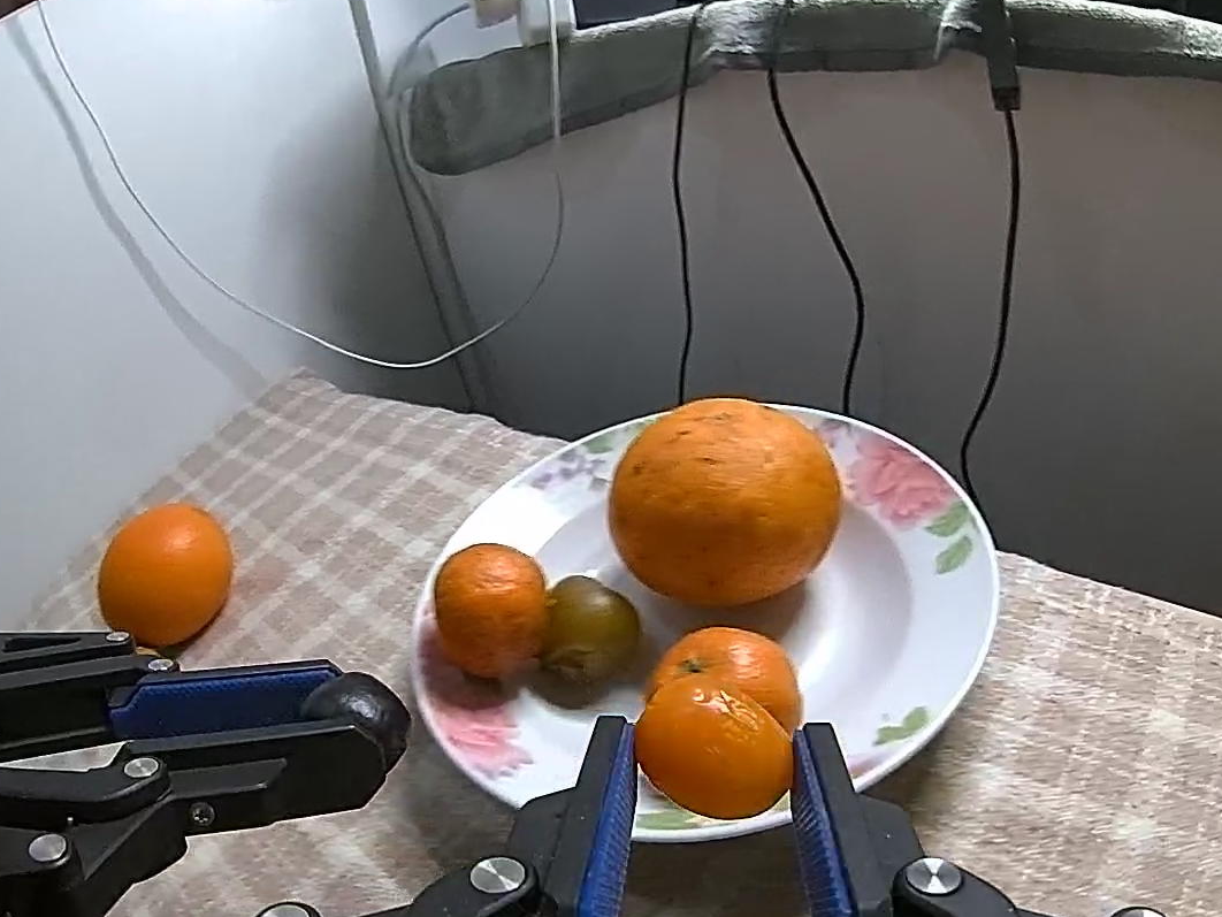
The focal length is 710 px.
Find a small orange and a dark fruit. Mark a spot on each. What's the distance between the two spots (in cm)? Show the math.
Small orange: at (486, 590), depth: about 18.1 cm
Dark fruit: at (595, 632), depth: about 20.3 cm
Gap in the image plane: about 2.9 cm
Depth gap = 20.3 - 18.1 = 2.2 cm
Total distance = sqrt(gap in the image plane^2 + depth gap^2) = sqrt(2.9^2 + 2.2^2) = 3.6 cm
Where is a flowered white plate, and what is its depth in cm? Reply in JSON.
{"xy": [888, 627], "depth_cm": 20.3}
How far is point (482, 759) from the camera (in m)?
0.169
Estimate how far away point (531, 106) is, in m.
0.376
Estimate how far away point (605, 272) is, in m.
0.442
